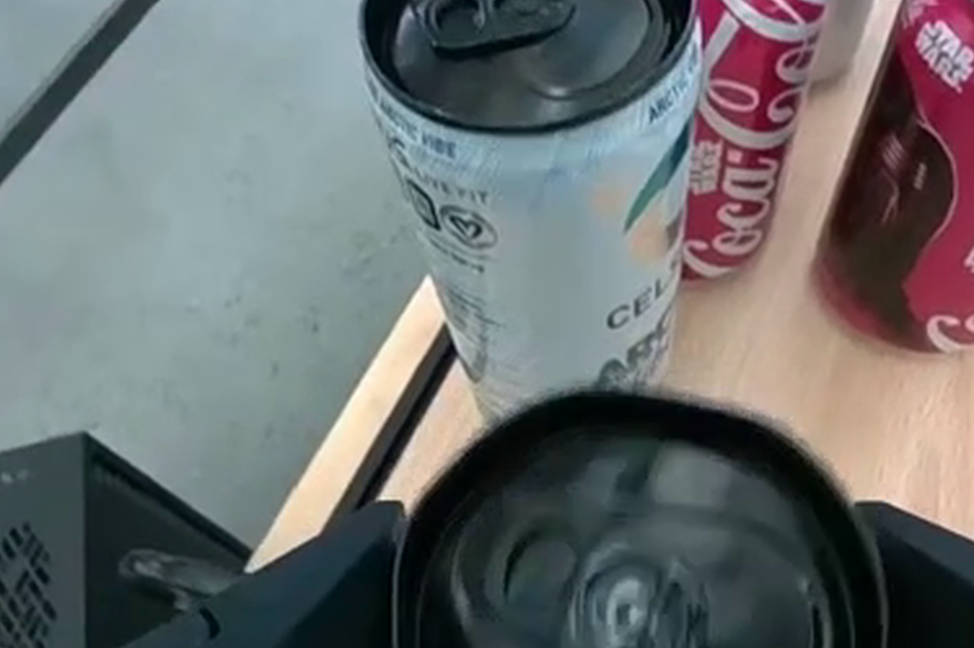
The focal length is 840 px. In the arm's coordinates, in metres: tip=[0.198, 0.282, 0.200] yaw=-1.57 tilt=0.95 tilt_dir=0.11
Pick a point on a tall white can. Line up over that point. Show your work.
Tall white can: pixel (532, 167)
Going straight down, the gripper lands at: (629, 540)
Offset right in the image ≈ -0.011 m
Offset up in the image ≈ 0.058 m
Image right, in the arm's axes = (cos(yaw), sin(yaw)) = (cos(-1.57), sin(-1.57)) = (0.001, -1.000)
Image up, in the arm's axes = (-sin(yaw), cos(yaw)) = (1.000, 0.001)
Move = offset right · image right + offset up · image up = -0.011 · (0.001, -1.000) + 0.058 · (1.000, 0.001) = (0.058, 0.011) m
Target = tip + move = (0.198, 0.282) + (0.058, 0.011) = (0.256, 0.293) m
Distance to move = √(0.058² + 0.011²) = 0.059 m
Already lined up (within 0.02 m)? 0.059 ≥ 0.02, so no
